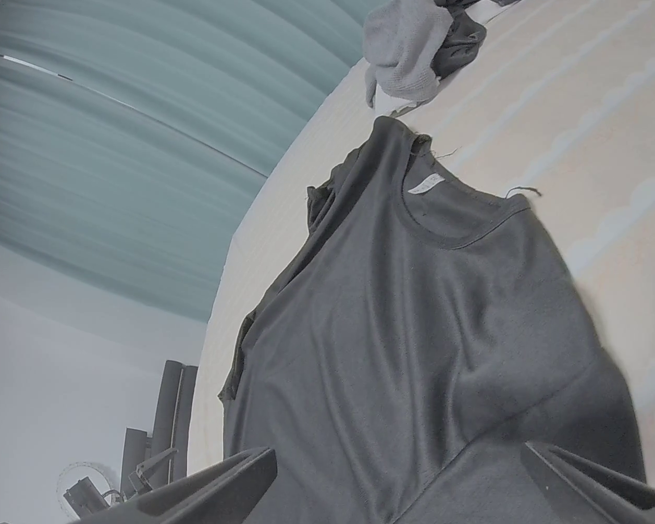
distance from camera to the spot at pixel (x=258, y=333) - 46.2 cm
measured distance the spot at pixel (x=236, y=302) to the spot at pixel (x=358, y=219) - 55.2 cm
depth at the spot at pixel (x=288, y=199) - 72.2 cm
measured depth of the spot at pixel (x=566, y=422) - 7.2 cm
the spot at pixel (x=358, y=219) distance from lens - 33.1 cm
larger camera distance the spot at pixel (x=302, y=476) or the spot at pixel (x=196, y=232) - the spot at pixel (x=196, y=232)
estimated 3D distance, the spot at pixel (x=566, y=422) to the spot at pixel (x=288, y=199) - 71.9 cm
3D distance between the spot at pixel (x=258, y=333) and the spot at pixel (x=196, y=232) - 170.5 cm
